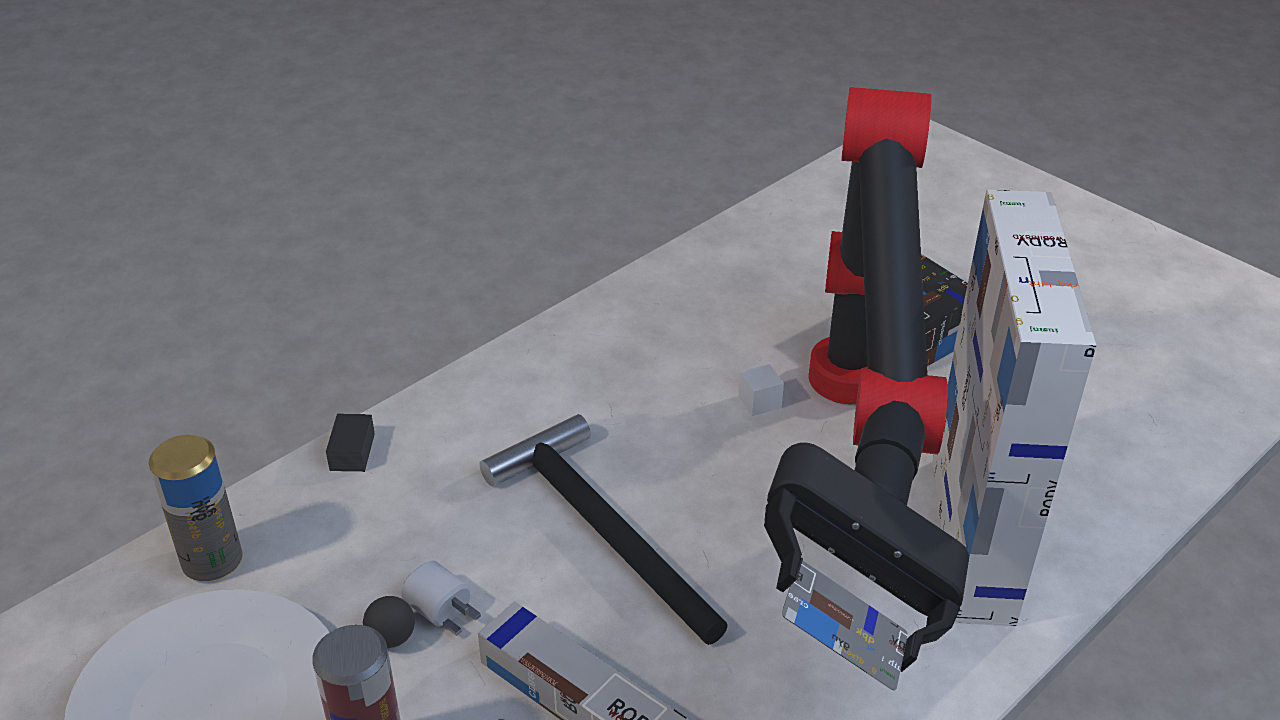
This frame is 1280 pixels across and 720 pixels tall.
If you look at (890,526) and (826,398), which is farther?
(826,398)

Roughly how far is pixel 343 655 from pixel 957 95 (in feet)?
9.967

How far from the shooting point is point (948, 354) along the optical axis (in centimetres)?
143.4

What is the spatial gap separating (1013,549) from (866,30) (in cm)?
308.2

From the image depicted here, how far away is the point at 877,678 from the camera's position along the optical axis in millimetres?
832

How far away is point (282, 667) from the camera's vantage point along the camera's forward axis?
111.4cm

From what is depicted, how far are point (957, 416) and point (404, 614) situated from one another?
50.4cm

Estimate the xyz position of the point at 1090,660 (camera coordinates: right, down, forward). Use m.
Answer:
(0.736, 0.491, 2.216)

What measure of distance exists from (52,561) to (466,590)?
1.511 metres

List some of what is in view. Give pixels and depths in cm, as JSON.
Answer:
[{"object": "charger", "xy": [438, 595], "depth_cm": 113.5}, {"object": "block", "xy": [350, 442], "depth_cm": 128.9}]

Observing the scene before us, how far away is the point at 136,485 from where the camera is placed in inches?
98.95

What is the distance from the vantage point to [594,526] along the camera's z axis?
4.015 feet

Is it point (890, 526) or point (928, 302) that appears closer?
point (890, 526)

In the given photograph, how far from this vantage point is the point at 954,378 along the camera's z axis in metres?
1.212

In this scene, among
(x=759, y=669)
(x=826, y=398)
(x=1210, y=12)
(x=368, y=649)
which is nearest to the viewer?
(x=368, y=649)

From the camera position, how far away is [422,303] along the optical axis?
294.1 cm

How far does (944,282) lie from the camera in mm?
1425

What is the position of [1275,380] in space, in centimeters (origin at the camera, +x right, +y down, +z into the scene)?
(65.8, 2.1, 140.4)
